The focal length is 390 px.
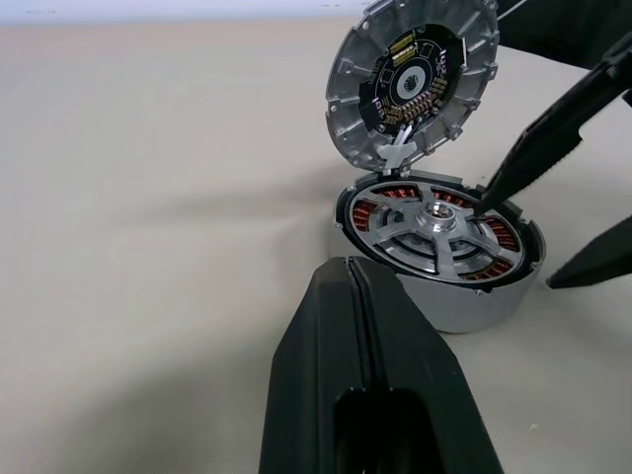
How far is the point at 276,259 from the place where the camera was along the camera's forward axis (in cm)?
19.4

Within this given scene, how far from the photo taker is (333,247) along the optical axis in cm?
17.8

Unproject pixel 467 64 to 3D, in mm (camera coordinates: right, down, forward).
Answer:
(68, -81, 179)

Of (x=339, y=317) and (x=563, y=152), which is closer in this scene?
(x=339, y=317)

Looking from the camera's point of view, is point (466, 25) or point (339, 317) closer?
point (339, 317)

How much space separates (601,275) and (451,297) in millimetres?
65

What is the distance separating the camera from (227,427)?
0.123 m

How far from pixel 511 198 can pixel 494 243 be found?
8.2 centimetres

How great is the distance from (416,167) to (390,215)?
0.090 m

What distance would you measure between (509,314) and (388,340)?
0.133 meters

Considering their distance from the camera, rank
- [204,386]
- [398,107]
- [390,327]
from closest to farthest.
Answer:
[390,327]
[204,386]
[398,107]

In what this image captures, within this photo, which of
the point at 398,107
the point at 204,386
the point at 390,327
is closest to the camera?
the point at 390,327

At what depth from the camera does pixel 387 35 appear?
0.157 meters

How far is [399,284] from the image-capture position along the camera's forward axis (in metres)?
0.078

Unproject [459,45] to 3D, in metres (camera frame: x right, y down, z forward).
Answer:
(0.062, -0.086, 0.172)

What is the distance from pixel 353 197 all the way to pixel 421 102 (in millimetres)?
57

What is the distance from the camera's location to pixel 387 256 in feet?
0.516

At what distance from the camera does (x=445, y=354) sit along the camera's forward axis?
0.064 m

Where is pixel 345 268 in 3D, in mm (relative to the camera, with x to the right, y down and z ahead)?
(6, 6, 86)

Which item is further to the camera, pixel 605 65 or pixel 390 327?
pixel 605 65

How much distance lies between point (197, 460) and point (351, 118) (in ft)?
0.484

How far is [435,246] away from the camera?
0.169 meters

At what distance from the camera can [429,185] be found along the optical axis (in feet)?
0.672
